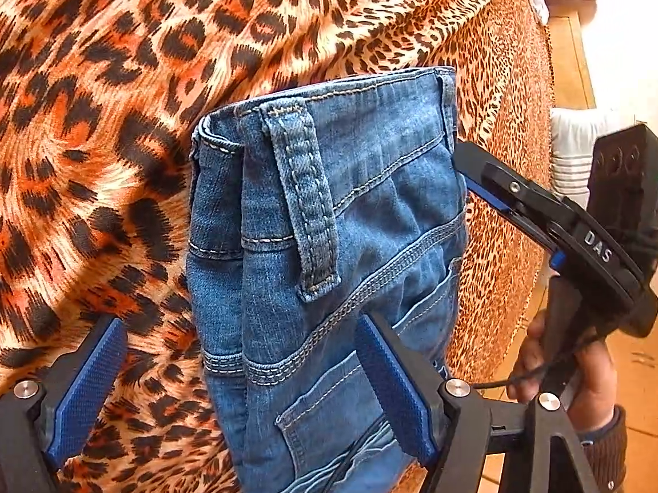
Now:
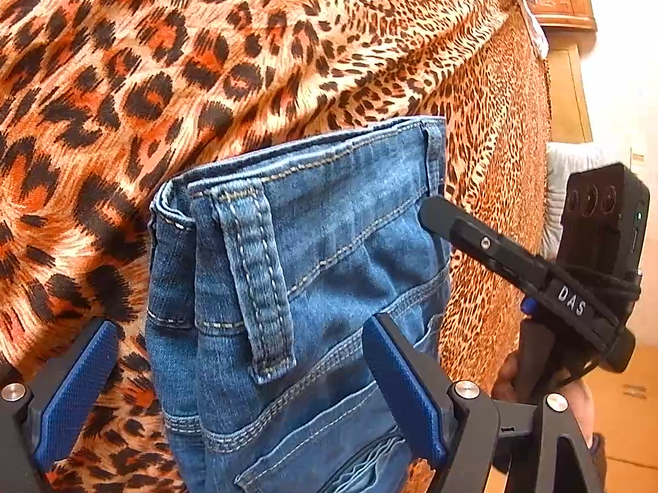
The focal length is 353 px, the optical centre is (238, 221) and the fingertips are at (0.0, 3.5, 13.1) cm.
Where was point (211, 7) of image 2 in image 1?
out of view
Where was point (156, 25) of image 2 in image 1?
out of view
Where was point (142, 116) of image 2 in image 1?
[178, 57]
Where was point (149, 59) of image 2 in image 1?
[182, 6]
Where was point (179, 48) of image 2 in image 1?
out of view
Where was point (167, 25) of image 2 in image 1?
out of view
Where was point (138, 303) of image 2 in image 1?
[178, 240]
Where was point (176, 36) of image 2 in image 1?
out of view
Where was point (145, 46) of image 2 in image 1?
out of view
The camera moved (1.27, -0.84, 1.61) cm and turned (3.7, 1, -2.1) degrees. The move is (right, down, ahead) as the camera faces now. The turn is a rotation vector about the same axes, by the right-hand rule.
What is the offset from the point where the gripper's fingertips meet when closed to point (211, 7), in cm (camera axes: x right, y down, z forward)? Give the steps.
In image 1: out of view, so can't triangulate
Estimated depth ≈ 12.4 cm
Right of the camera ≈ -1.1 cm
Down from the camera ≈ -8.7 cm
Offset = (right, down, depth) - fingertips = (-1.1, -8.7, 12.4) - (0.0, 3.5, 13.1) = (-1.1, -12.2, -0.7) cm
Between the fingers? no
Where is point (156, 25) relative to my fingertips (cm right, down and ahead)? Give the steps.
In image 1: out of view, so can't triangulate
Estimated depth ≈ 11.2 cm
Right of the camera ≈ -3.0 cm
Down from the camera ≈ -7.1 cm
Offset = (right, down, depth) - fingertips = (-3.0, -7.1, 11.2) - (0.0, 3.5, 13.1) = (-3.0, -10.6, -1.9) cm
Between the fingers? no
